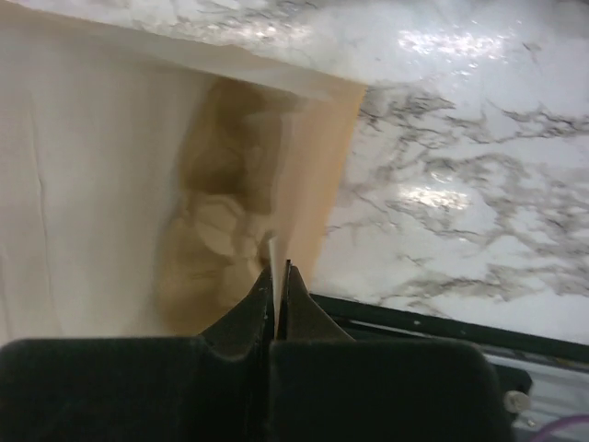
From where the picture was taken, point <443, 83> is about 296 mm away.
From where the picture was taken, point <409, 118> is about 311 mm away.
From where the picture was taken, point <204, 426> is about 41 mm away.
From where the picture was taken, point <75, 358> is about 32 mm away.
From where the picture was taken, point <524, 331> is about 365 mm away.
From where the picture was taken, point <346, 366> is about 31 mm away.
